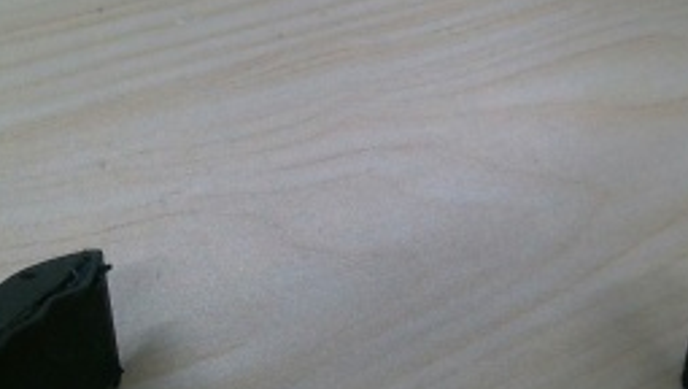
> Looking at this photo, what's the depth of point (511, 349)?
3.8 in
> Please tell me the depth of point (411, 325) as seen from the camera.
3.9 in
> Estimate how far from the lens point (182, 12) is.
5.5 in
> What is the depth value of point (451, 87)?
5.0 in
